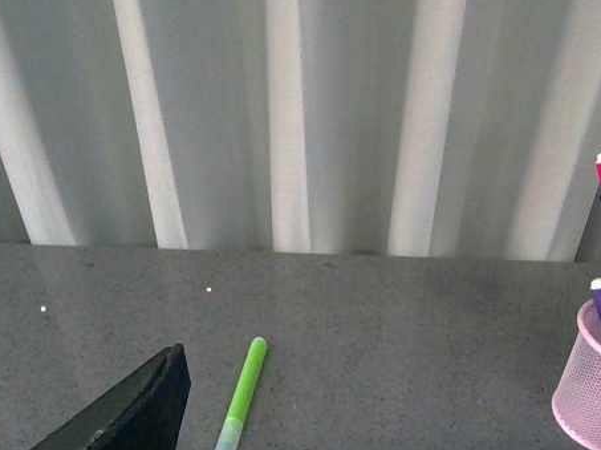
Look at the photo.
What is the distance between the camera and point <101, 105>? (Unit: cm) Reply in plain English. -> Point <101, 105> is at a depth of 62.6 cm.
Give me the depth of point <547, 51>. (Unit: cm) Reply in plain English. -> Point <547, 51> appears at a camera distance of 55.2 cm.
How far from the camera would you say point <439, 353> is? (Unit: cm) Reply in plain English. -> Looking through the camera, point <439, 353> is about 49.8 cm away.
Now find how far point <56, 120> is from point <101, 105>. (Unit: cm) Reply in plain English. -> A string stretched from point <101, 105> to point <56, 120> would measure 5.0 cm.
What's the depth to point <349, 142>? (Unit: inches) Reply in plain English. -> Point <349, 142> sits 23.9 in from the camera.
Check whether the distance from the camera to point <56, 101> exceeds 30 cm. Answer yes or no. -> Yes.
